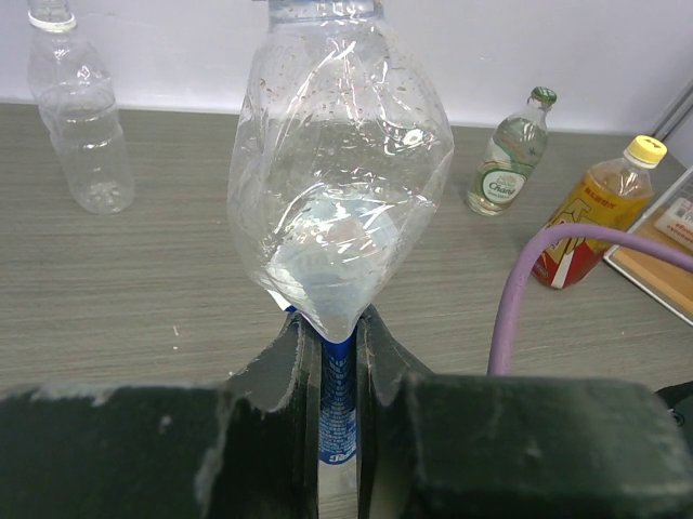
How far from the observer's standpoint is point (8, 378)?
33.6 cm

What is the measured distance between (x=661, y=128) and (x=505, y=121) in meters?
0.574

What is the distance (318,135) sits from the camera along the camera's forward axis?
96 millimetres

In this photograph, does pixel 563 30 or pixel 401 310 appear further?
pixel 563 30

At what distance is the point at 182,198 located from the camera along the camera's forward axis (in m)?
0.496

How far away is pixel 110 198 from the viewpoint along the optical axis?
45.1 cm

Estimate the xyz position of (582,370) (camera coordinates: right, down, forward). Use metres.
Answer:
(0.243, 0.112, 0.437)

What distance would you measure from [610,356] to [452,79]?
484 mm

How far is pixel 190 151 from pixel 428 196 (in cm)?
51.8

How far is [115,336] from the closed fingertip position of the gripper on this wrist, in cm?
30.6

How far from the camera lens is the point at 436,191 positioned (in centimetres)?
10.8

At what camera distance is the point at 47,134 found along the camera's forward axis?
52.7 centimetres

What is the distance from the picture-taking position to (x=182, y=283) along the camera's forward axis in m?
0.421

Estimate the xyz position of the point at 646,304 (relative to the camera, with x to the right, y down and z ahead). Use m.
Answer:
(0.368, 0.052, 0.516)

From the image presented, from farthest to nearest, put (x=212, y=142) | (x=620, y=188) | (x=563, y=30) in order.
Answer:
1. (x=563, y=30)
2. (x=212, y=142)
3. (x=620, y=188)

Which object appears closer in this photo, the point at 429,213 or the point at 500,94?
the point at 429,213

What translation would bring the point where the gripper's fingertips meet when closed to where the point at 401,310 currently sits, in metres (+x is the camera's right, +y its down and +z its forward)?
(0.060, 0.033, 0.298)

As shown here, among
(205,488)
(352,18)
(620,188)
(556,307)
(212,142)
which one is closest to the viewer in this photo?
(205,488)

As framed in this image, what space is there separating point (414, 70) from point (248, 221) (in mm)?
53

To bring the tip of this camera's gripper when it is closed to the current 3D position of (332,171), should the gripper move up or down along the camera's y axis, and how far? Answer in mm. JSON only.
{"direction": "up", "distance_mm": 39}

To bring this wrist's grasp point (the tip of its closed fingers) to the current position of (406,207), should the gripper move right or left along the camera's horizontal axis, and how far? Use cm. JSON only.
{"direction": "right", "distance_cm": 1.8}

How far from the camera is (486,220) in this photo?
568 mm

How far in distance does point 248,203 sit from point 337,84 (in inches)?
1.33

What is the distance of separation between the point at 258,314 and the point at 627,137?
0.794m

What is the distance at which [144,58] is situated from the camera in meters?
0.585

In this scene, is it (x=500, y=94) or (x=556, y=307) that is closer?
(x=556, y=307)

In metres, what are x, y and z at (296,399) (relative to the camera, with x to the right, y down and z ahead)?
(-0.009, 0.023, 0.071)
